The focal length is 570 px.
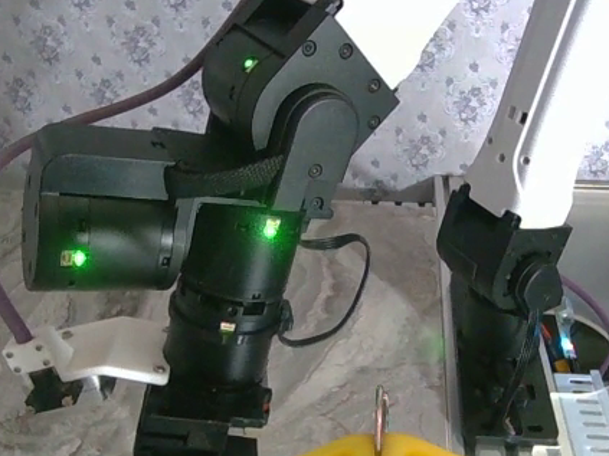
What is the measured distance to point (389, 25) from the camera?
0.247 m

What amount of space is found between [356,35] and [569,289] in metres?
0.399

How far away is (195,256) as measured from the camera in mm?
267

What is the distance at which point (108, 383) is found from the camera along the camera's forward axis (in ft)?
1.011

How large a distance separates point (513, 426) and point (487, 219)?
0.510ft

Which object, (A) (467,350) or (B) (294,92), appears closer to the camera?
(B) (294,92)

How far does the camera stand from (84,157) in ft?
0.742

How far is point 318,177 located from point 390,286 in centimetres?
32.7

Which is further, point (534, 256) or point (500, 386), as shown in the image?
point (500, 386)

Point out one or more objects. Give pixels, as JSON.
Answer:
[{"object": "thin silver key", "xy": [377, 425]}]

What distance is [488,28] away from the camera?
63.2 centimetres

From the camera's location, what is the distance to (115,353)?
0.977 feet

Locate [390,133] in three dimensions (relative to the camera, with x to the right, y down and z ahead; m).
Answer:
(0.111, -0.121, 0.719)

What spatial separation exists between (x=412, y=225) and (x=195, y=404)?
41.5cm

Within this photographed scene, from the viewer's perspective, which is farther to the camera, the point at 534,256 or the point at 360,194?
the point at 360,194

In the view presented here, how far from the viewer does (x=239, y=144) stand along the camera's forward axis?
0.250m

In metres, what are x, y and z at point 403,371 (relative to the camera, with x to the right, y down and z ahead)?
(0.083, 0.120, 0.460)

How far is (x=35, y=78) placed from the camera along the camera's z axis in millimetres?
769
